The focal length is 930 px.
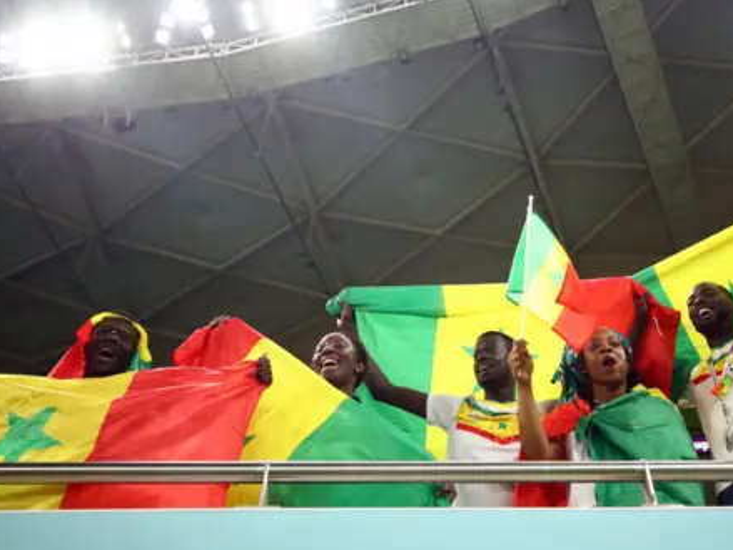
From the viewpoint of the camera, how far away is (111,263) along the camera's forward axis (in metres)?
14.6

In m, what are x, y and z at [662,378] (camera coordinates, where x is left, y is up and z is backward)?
(-1.51, -0.53, -4.74)

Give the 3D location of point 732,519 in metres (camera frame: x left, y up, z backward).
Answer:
(-1.09, -0.73, -2.76)

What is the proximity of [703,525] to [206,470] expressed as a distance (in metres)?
1.52

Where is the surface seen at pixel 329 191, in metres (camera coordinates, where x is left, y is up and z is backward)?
(0.54, 1.23, -13.70)

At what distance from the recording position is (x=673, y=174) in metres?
12.3

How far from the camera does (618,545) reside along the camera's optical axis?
2.74 meters

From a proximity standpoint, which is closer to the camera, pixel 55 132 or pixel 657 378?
pixel 657 378

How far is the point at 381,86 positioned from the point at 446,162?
63.7 inches

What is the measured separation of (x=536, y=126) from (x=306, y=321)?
17.4 feet

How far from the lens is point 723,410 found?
4.06 m

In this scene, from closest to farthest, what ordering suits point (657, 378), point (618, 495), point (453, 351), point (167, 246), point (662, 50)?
point (618, 495), point (657, 378), point (453, 351), point (662, 50), point (167, 246)

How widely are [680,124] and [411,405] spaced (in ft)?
27.8

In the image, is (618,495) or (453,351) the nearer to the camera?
(618,495)

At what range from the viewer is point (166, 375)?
4407 mm

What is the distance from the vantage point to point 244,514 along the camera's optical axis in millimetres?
2831

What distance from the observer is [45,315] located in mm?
15397

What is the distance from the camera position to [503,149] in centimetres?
1311

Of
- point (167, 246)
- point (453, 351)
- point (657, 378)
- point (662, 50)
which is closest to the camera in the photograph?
point (657, 378)

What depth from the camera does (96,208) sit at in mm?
13977

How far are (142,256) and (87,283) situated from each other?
102 cm

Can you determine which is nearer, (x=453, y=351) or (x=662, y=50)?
(x=453, y=351)

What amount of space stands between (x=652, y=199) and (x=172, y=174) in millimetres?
7003
